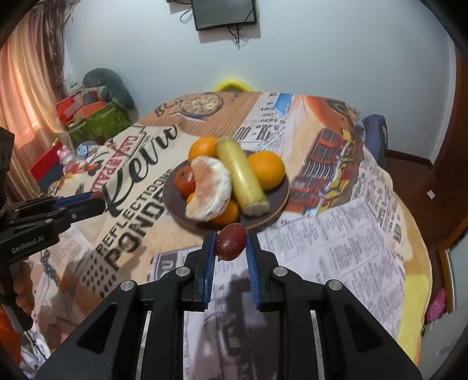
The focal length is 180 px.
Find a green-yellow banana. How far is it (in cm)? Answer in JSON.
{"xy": [241, 175], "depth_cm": 22.0}
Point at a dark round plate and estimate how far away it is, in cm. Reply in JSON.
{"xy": [278, 193], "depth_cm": 25.4}
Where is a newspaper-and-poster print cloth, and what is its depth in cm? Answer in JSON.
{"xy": [351, 234], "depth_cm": 19.2}
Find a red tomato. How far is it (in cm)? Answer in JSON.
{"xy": [184, 180], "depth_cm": 24.6}
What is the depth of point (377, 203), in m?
0.21
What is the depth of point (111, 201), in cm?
29.0
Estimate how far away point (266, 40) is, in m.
0.83
